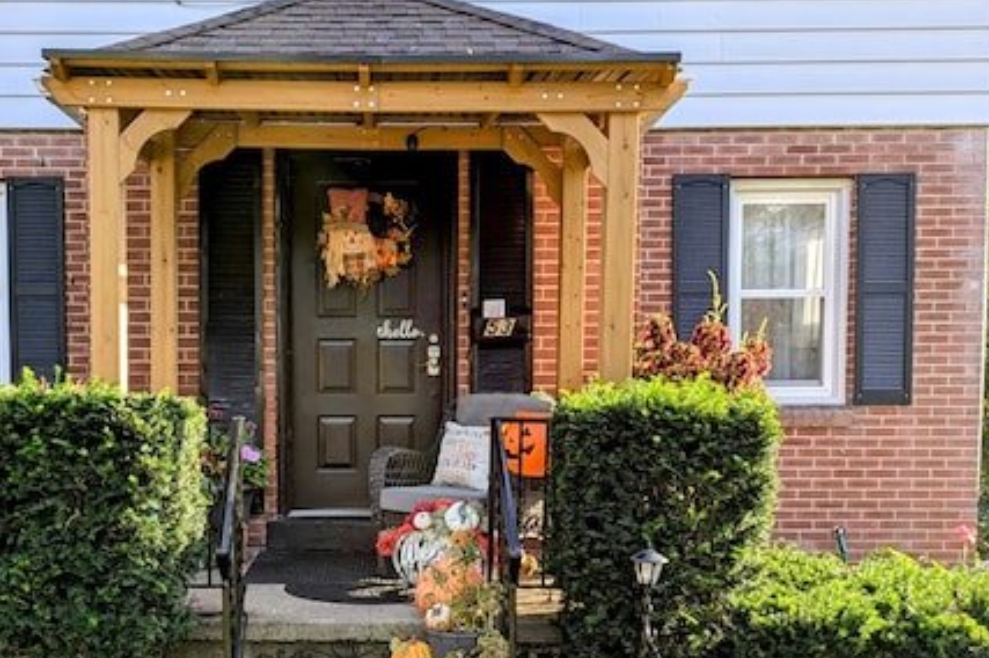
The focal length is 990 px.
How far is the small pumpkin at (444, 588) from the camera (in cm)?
393.3
